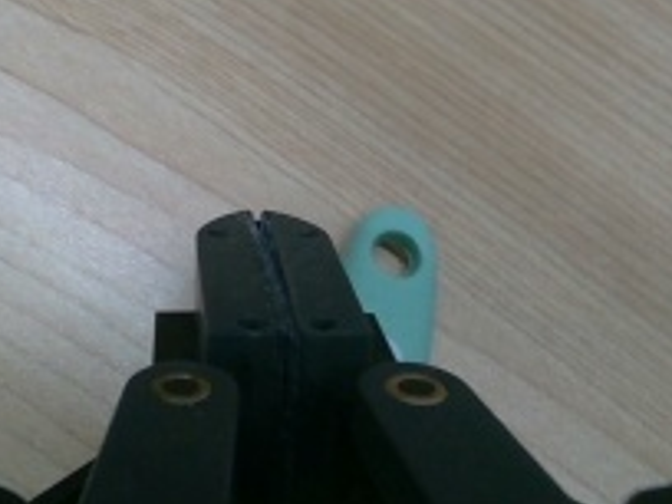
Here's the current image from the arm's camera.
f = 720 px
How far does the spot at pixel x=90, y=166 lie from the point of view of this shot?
approx. 0.116 m
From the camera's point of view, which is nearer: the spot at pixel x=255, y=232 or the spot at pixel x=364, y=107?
the spot at pixel x=255, y=232
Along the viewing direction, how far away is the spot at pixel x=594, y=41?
approx. 0.146 m
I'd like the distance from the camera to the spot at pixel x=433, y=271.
approx. 0.124 m
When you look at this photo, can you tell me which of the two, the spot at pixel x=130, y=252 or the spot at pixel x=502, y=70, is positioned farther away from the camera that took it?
the spot at pixel x=502, y=70
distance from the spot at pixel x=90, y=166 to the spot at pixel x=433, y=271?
approx. 0.060 m
